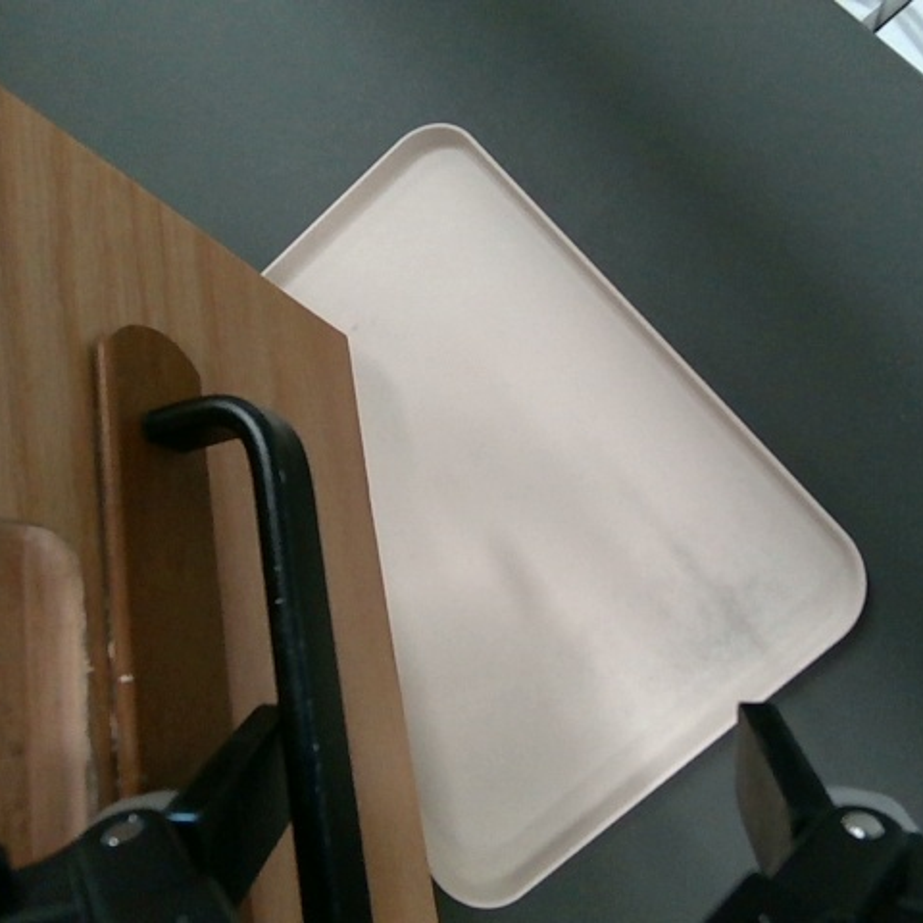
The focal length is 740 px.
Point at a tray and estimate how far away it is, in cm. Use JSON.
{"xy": [610, 572], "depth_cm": 38.9}
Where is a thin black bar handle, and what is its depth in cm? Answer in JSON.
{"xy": [331, 879], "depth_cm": 12.0}
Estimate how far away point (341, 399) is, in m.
0.25
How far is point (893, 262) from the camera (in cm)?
37.7
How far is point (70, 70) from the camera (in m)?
0.56
